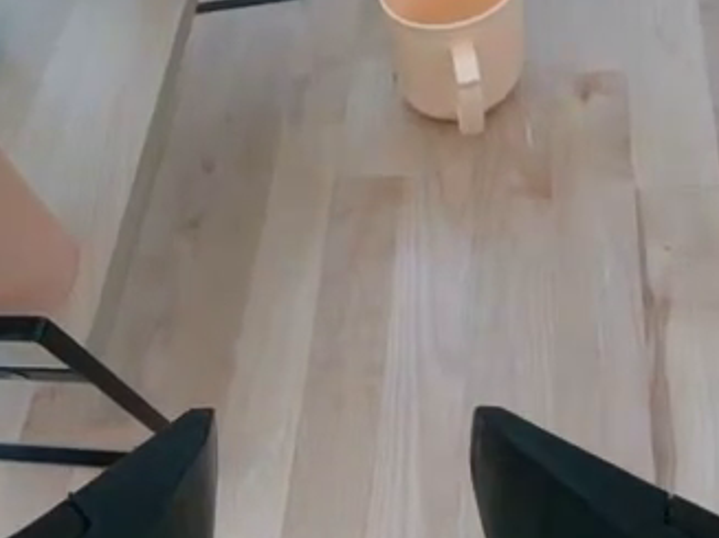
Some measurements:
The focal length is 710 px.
From where the picture was taken, point <91, 137> is about fourteen inches away.
The picture puts point <552, 490> at a depth of three inches.
Point <368, 51> is more remote from the camera than point <574, 163> by four inches.
Relative to the camera, point <425, 398> sits at a depth of sixteen inches.
Going straight from point <34, 279> to point <552, 490> covers ten inches.
Point <469, 383> has a depth from the camera of sixteen inches.
